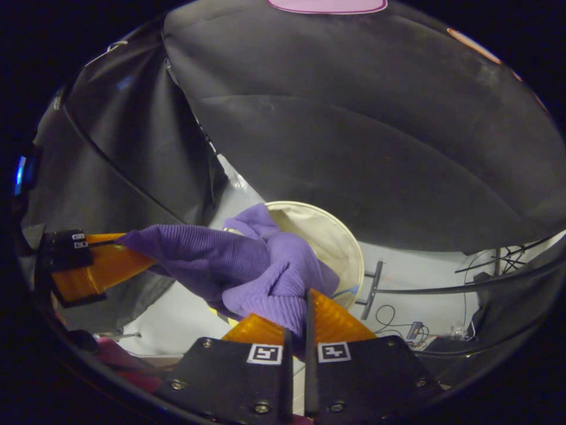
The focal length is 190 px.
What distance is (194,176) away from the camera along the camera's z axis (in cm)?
57.2

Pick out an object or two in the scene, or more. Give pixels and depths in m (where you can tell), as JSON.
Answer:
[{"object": "garment", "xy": [247, 265]}, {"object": "hamper", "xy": [339, 248]}, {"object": "pale floor", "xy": [419, 278], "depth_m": 0.694}, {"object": "black cloth wall", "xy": [366, 136], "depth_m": 0.332}]

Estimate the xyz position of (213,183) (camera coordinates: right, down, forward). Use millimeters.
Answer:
(-263, -123, 674)

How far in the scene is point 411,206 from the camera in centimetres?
44.7

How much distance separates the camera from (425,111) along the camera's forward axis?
0.719 ft

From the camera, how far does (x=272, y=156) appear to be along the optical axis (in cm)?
47.7

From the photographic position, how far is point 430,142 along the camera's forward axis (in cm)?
26.6

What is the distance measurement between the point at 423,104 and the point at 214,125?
45.7 centimetres

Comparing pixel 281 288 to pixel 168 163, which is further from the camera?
pixel 168 163

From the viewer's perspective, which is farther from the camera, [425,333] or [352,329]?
[425,333]

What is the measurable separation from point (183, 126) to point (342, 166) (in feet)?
1.551

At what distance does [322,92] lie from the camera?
281mm

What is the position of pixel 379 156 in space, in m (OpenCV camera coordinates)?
(0.212, -0.143, 0.362)

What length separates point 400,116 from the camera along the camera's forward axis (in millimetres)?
259

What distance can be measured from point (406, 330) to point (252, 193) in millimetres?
1033

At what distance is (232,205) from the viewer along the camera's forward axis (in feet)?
2.403

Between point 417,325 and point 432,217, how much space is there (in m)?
0.653

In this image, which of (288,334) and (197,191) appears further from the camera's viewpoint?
(197,191)
